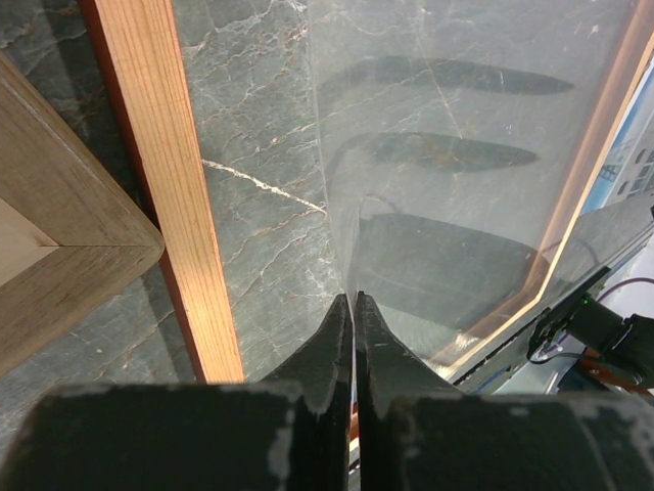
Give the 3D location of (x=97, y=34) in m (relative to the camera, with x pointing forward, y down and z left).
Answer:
(0.108, -0.050, 0.054)

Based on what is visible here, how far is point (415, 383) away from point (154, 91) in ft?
0.303

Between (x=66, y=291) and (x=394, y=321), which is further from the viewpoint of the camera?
(x=394, y=321)

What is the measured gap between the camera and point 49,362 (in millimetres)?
156

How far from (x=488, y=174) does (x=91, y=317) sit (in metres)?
0.227

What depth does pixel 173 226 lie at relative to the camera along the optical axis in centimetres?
13.4

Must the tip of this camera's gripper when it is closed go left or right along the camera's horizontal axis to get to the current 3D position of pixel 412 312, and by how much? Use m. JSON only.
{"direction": "right", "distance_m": 0.051}

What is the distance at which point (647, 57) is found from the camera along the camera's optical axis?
1.070 feet

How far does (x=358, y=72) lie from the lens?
6.66 inches

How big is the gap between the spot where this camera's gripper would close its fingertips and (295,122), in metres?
0.069

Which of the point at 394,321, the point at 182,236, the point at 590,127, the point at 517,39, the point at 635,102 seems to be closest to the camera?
the point at 182,236

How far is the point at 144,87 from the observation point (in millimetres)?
111

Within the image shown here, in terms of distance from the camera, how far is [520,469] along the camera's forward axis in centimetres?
2.9

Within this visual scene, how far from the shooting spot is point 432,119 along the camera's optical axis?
0.211 metres

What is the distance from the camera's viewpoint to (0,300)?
11.0cm

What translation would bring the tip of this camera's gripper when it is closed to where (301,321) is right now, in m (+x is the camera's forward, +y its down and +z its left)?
(0.084, 0.021, 0.022)

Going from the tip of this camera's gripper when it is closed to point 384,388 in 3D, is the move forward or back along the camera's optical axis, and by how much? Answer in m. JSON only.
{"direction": "back", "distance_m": 0.075}

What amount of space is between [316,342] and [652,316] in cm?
98.6

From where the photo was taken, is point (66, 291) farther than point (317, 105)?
No

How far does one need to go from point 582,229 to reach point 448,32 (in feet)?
1.224

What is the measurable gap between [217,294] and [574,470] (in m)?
0.142

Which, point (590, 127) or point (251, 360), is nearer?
point (251, 360)

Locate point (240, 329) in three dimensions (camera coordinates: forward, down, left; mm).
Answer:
(206, 39, 39)

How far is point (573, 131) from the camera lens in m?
0.318

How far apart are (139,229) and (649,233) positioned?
90.6 cm

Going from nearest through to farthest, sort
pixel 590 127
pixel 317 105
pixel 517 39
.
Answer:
pixel 317 105
pixel 517 39
pixel 590 127

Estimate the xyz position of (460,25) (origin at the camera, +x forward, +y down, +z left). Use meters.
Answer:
(0.188, -0.096, -0.058)
